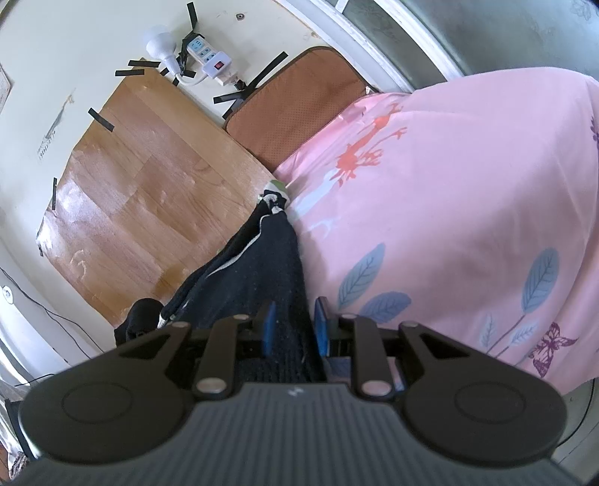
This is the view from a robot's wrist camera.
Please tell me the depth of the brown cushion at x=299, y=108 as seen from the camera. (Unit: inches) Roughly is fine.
24 in

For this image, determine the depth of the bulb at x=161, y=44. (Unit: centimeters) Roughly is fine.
48 cm

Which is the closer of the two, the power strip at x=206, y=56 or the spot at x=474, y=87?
The spot at x=474, y=87

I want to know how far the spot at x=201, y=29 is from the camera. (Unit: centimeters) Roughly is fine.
54 cm

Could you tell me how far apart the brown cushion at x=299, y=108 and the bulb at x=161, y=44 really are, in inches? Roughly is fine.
15 in

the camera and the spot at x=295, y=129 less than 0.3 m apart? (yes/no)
No

